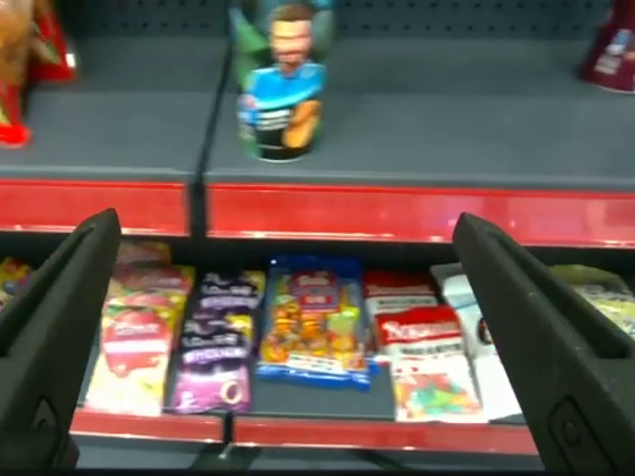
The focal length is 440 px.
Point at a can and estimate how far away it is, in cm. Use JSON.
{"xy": [282, 28], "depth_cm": 26.6}
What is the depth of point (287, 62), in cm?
27.9
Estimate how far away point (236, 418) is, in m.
0.608
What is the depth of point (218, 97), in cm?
41.8
